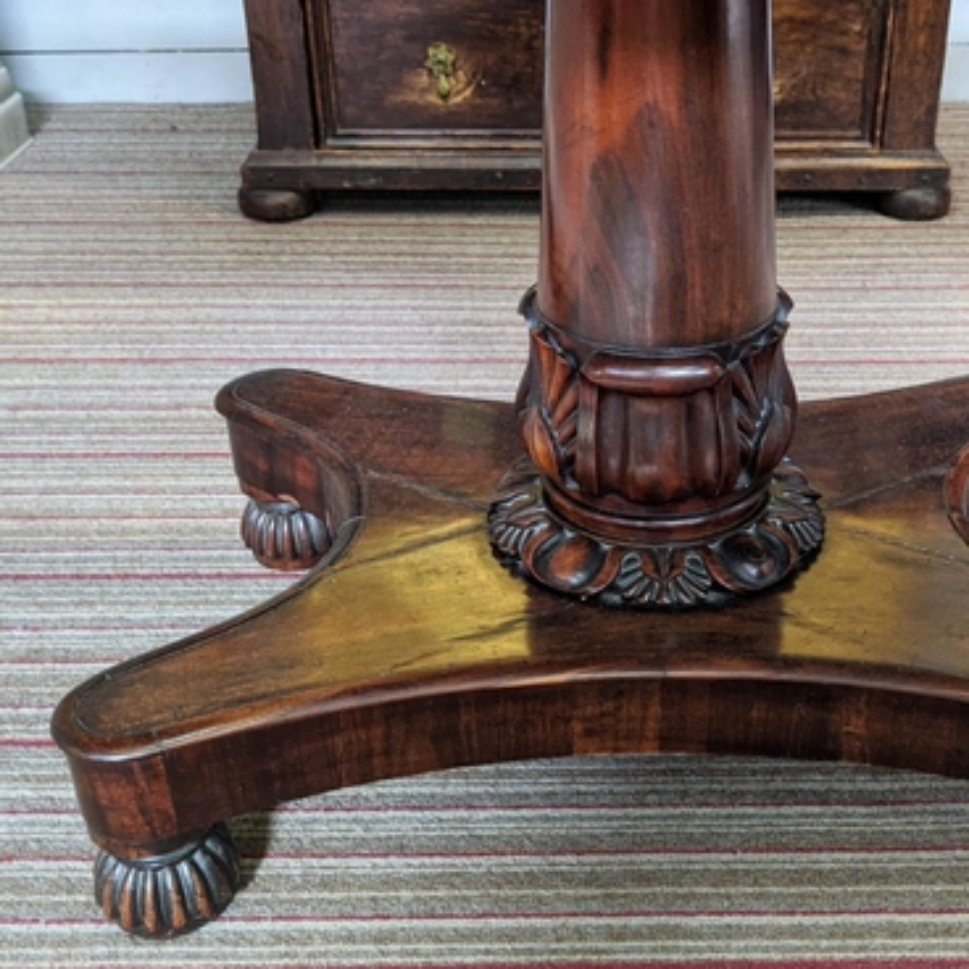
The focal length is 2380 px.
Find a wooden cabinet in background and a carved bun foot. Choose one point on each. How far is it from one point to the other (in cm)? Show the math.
Wooden cabinet in background: pixel (483, 80), depth: about 261.7 cm
Carved bun foot: pixel (169, 886), depth: about 151.3 cm
Gap in the image plane: about 70.3 cm
Depth gap = 261.7 - 151.3 = 110.4 cm
Total distance = sqrt(gap in the image plane^2 + depth gap^2) = sqrt(70.3^2 + 110.4^2) = 130.9 cm
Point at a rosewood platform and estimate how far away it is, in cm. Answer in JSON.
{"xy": [654, 530], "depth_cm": 156.9}
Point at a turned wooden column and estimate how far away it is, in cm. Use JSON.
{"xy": [656, 298], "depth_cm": 148.1}
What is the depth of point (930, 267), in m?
2.597
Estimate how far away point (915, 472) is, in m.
1.733
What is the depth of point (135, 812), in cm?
146.7
